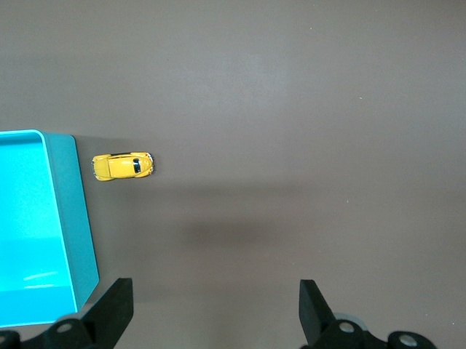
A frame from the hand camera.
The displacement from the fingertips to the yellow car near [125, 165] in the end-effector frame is 18.5 cm to the left, 5.4 cm up and 34.1 cm forward.
